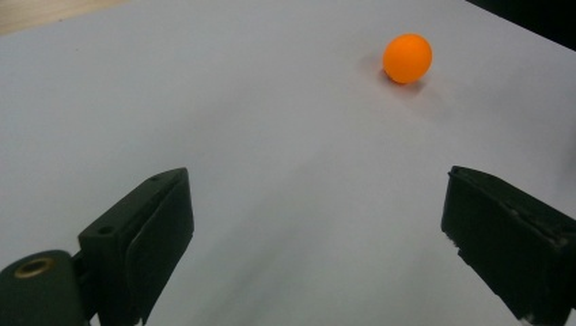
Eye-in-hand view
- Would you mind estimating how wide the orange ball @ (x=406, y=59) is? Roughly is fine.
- 37 millimeters
